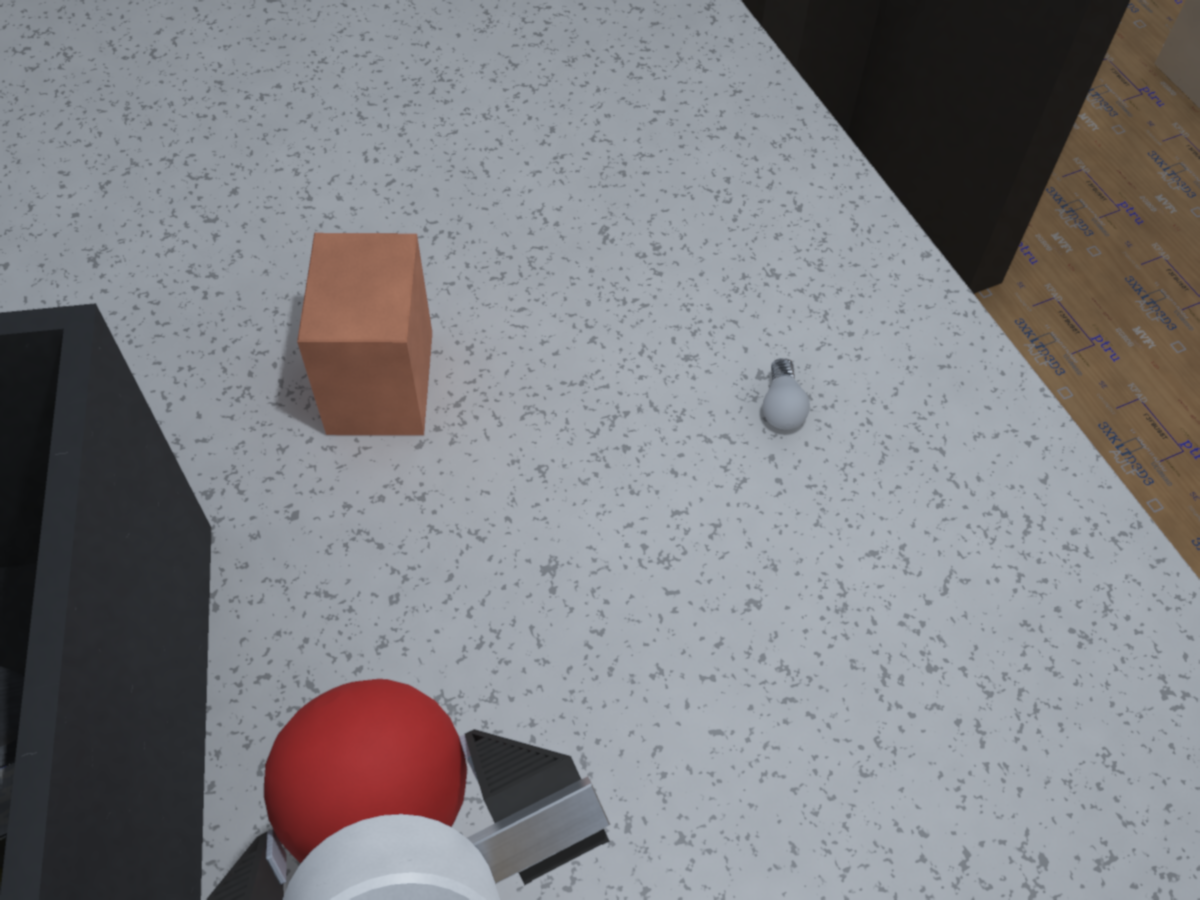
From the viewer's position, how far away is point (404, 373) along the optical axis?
1.891ft

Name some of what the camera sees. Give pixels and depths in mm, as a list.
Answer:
- bulb [785, 397]: 611 mm

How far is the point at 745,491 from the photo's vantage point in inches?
23.96

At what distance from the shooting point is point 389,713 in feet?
1.305

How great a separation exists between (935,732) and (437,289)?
1.129 feet

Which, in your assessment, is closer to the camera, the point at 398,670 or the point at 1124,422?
the point at 398,670

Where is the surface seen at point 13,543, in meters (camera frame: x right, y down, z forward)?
(-0.267, 0.043, 0.559)

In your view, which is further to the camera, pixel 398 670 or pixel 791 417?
pixel 791 417

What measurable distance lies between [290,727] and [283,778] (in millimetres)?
18

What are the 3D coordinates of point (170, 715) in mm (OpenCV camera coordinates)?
(-170, 105, 486)

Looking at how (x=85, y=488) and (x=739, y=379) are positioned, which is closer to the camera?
(x=85, y=488)

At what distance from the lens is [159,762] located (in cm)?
46.4

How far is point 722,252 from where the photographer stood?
2.270 ft

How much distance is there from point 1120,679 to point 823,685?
136mm

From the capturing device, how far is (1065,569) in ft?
1.931

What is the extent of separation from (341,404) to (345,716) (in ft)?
0.765

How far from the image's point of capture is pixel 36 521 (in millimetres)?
547

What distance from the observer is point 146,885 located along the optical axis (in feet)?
1.418
